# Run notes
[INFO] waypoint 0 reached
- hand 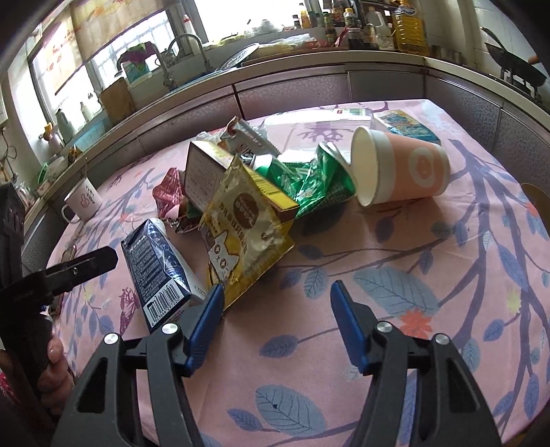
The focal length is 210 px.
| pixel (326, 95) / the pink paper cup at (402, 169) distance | 62.7 cm |
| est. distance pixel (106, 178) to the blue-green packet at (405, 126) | 98.1 cm |
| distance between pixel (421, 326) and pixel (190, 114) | 74.8 cm |
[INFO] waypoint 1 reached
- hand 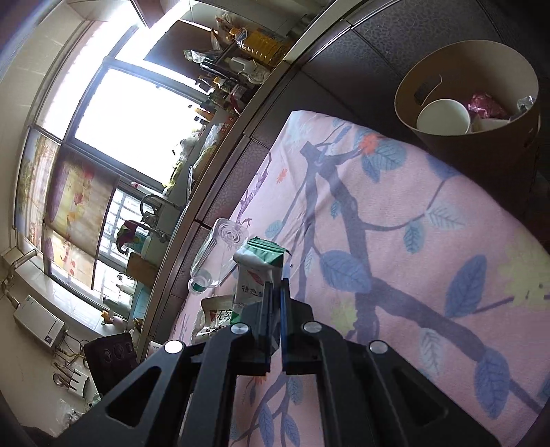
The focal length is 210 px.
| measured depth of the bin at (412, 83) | 19.8 cm |
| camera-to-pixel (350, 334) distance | 11.7 cm |
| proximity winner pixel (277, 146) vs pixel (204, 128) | pixel (277, 146) |
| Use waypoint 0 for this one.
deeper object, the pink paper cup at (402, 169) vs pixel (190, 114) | pixel (190, 114) |
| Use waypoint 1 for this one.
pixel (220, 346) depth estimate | 6.9 cm |
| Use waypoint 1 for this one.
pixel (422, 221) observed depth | 9.7 cm |
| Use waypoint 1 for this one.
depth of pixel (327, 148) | 23.5 cm |
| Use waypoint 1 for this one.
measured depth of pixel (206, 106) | 109.5 cm |
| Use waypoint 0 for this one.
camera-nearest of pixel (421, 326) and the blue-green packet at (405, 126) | pixel (421, 326) |
